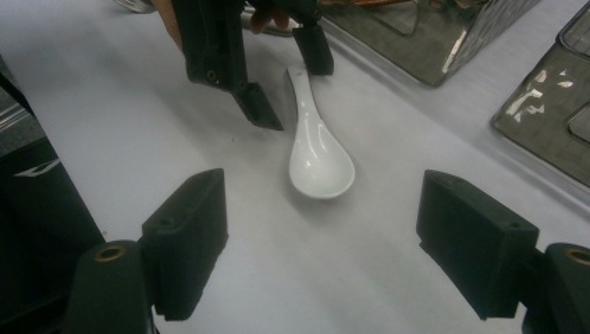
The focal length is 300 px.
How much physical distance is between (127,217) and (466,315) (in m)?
0.223

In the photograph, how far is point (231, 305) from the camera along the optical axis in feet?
0.591

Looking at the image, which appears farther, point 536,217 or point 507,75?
point 507,75

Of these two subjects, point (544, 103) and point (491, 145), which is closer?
point (544, 103)

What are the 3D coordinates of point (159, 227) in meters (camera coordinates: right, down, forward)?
(-0.029, 0.013, 0.065)

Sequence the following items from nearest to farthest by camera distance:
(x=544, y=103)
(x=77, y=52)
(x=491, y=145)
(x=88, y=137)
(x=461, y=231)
(x=461, y=231)
(x=544, y=103)
(x=491, y=145)
(x=88, y=137)
(x=77, y=52)

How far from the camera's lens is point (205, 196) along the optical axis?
7.9 centimetres

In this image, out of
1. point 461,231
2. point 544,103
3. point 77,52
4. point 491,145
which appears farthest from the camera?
point 77,52

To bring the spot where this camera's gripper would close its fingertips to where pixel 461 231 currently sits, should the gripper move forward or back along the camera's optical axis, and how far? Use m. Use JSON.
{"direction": "back", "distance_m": 0.033}

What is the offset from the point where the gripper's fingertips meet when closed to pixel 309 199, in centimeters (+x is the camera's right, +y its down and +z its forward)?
(0.2, 1.6, 9.7)

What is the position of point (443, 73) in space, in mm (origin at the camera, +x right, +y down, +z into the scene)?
(114, -72, 232)

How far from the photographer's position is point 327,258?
190mm

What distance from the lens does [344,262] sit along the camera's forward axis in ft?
0.619

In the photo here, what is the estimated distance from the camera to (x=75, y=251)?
9.89 inches

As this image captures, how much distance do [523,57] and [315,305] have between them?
0.267m

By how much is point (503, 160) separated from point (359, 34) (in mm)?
155

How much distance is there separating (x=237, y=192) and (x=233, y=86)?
0.073 metres

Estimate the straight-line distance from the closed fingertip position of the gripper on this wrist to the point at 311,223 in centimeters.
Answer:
9.4

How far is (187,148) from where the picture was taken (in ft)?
0.764

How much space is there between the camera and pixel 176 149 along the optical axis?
0.764 feet

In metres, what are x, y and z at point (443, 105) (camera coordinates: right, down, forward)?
(0.118, -0.049, 0.239)

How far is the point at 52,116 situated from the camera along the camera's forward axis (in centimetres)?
25.5

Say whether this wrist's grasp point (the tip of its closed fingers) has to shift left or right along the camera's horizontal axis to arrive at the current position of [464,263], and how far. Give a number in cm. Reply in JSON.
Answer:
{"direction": "right", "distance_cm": 3.5}

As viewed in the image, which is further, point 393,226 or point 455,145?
point 455,145

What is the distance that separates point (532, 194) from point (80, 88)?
0.369 m

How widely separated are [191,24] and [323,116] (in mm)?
115

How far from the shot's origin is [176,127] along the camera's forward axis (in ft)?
0.796
